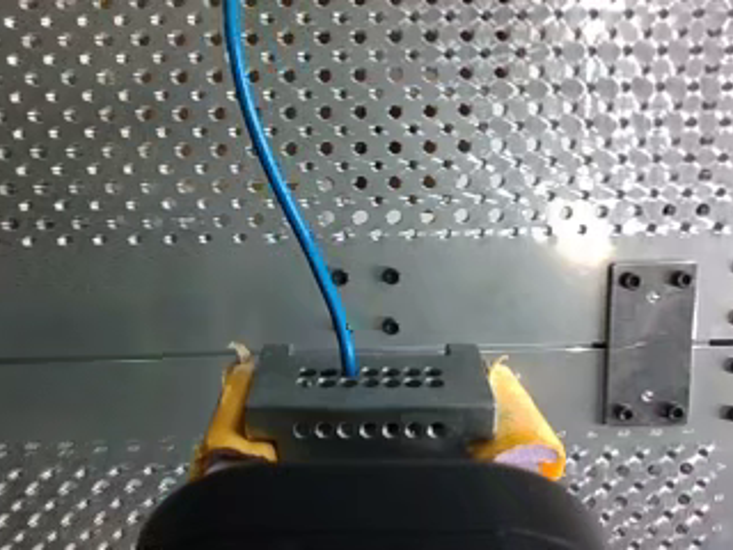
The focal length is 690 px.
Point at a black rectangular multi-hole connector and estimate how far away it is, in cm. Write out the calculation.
Location: (413, 409)
Edge pixels: (245, 404), (493, 401)
Size in the image = sqrt((493 - 245)^2 + (404 - 401)^2) = 248 px
Actual size: about 4.0 cm
Depth = focal length * actual size / size in the image = 690 * 4.0 / 248 = 11.1 cm
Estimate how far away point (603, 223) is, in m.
0.41
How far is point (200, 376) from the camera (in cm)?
41.2
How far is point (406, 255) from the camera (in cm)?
40.4
